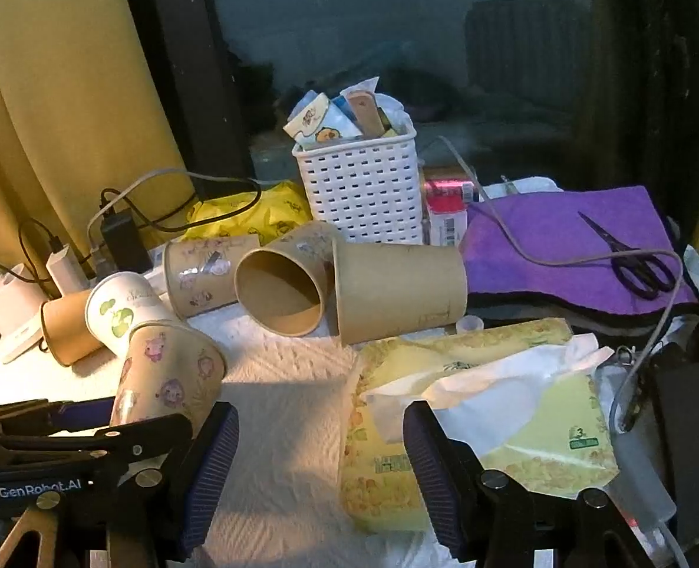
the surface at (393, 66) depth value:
42.5 centimetres
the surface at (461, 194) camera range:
31.8 centimetres
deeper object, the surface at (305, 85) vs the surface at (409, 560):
the surface at (305, 85)
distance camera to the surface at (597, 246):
24.3 centimetres
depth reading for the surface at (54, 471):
8.4 centimetres
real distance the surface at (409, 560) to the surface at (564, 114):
72.9 centimetres
